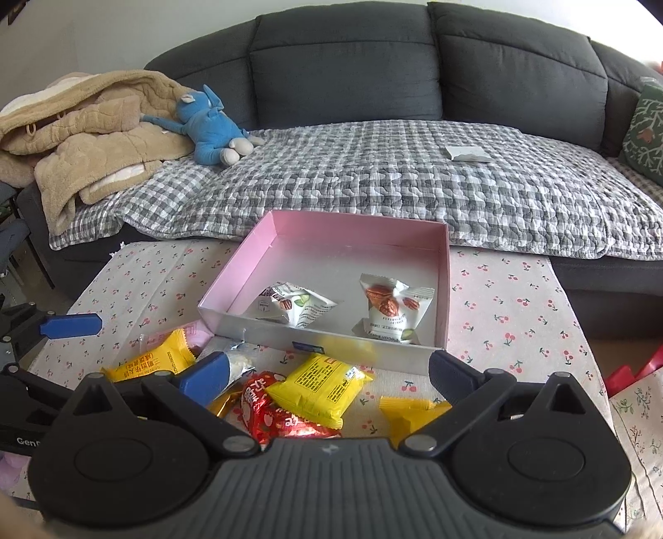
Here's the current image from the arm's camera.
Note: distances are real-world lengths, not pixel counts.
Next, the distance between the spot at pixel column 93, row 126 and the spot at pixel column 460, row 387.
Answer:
Approximately 104.1 centimeters.
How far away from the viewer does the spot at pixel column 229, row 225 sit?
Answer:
Approximately 48.5 centimeters.
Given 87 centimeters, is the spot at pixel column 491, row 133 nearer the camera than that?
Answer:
Yep.
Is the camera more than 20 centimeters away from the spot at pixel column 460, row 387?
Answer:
Nope.
